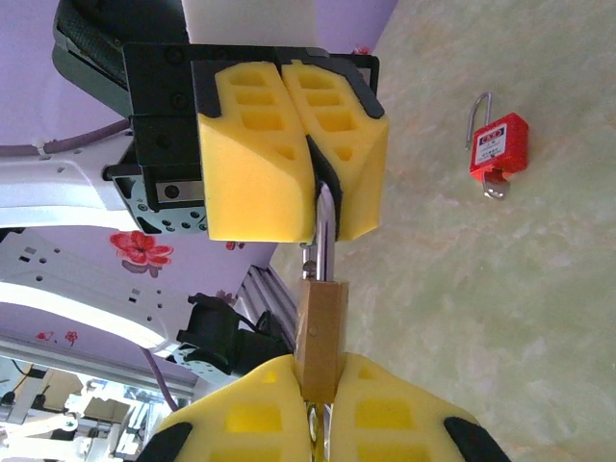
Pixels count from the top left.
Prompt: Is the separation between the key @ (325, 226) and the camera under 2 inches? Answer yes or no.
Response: no

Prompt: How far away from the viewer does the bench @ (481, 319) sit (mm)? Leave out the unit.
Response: 270

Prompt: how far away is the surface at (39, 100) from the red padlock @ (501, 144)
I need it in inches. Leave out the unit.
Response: 28.0

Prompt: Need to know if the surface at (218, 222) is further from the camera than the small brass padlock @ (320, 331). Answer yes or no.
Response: yes

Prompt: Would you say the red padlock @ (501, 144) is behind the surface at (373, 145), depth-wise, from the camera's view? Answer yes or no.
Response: yes

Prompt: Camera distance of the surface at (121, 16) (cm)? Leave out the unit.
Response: 19.6

